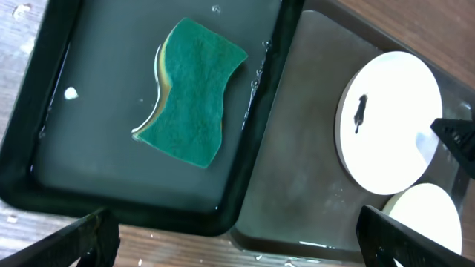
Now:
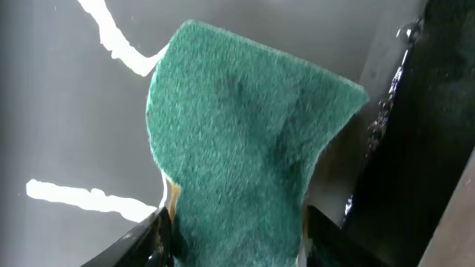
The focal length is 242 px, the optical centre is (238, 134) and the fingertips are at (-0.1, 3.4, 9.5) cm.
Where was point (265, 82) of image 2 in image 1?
[212, 45]
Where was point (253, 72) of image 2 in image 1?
[206, 39]
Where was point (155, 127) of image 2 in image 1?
[168, 52]
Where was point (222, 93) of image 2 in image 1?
[195, 44]
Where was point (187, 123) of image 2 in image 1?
[181, 52]
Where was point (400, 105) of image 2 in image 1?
[264, 71]
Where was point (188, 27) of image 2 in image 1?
[185, 20]
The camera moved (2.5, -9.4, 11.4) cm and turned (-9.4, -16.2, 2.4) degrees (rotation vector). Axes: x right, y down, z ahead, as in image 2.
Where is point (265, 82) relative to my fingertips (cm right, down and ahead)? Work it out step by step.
In image 1: (212, 45)
Lens distortion: small
With the camera's turn undone = (212, 45) rotated by (9.4, 16.2, -2.4) degrees = (277, -5)
Shift in y = -5 - 82 = -87 px
Pixels from centre = -5 - 134 = -139 px
Depth = (focal length · move down - pixels from centre · move ahead) / shift = (242 · (-9.4) - (-139) · 11.4) / (-87) = (-2274.8 - (-1584.6)) / (-87) = -690.2 / (-87) = 7.9 cm
Right of the camera = (x - centre x) · depth / focal length = (265 - 238) · 7.9 / 242 = 0.9 cm
Down from the camera = (y - centre y) · depth / focal length = (82 - 134) · 7.9 / 242 = -1.7 cm
From the fingertips = (right, down, depth) - fingertips = (0.9, -1.7, 7.9) - (-0.1, 3.4, 9.5) = (1.0, -5.1, -1.6) cm
Between the fingers? no
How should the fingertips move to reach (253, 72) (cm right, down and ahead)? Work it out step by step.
In image 1: (206, 39)
Lens distortion: small
With the camera's turn undone = (206, 39) rotated by (9.4, 16.2, -2.4) degrees = (270, -11)
Shift in y = -11 - 72 = -83 px
Pixels from centre = -11 - 134 = -145 px
Depth = (focal length · move down - pixels from centre · move ahead) / shift = (242 · (-9.4) - (-145) · 11.4) / (-83) = (-2274.8 - (-1653)) / (-83) = -621.8 / (-83) = 7.5 cm
Right of the camera = (x - centre x) · depth / focal length = (253 - 238) · 7.5 / 242 = 0.5 cm
Down from the camera = (y - centre y) · depth / focal length = (72 - 134) · 7.5 / 242 = -1.9 cm
From the fingertips = (right, down, depth) - fingertips = (0.5, -1.9, 7.5) - (-0.1, 3.4, 9.5) = (0.6, -5.3, -2.0) cm
Between the fingers? no
